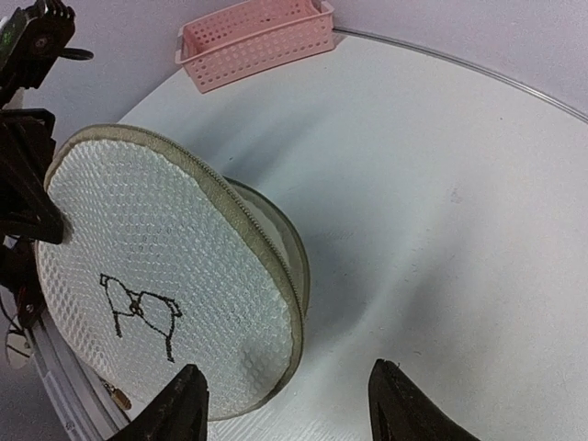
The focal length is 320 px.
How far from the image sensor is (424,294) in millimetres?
281

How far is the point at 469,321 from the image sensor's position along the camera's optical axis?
0.256 meters

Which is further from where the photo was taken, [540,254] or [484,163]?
[484,163]

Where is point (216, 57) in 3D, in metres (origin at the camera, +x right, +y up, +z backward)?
(-0.124, 0.284, -0.489)

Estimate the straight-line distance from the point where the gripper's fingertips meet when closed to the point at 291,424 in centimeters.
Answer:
20.3

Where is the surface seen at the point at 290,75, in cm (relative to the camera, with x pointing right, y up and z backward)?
(0.5, 25.5, -51.5)

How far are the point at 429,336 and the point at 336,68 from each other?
0.446 metres

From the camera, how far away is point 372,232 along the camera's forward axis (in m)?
0.328

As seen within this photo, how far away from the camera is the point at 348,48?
531 millimetres

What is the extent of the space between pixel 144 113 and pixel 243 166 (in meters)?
0.311

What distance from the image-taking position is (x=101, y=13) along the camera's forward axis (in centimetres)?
44.9

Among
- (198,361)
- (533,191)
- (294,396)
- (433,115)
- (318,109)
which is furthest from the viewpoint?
(318,109)

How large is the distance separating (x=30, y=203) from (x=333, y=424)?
0.283 m

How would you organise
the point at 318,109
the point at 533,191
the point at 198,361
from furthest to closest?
the point at 318,109 → the point at 533,191 → the point at 198,361

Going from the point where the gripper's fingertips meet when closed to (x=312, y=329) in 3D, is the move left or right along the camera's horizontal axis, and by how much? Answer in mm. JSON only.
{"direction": "right", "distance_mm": 23}

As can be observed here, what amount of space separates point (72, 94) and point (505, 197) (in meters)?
0.739

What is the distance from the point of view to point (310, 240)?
341mm

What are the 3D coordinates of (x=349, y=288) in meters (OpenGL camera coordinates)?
(0.061, -0.066, -0.303)

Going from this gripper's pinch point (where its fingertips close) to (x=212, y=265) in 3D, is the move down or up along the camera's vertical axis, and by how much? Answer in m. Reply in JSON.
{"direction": "up", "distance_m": 0.035}

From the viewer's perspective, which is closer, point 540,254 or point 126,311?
point 126,311

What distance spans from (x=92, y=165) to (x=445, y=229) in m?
0.319

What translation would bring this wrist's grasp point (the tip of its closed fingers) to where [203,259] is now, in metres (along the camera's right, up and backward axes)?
(-0.033, 0.037, -0.023)

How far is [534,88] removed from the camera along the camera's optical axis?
392 millimetres

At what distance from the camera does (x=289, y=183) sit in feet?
1.272

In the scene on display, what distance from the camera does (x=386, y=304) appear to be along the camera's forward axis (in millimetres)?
286

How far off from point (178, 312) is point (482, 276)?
0.284 metres
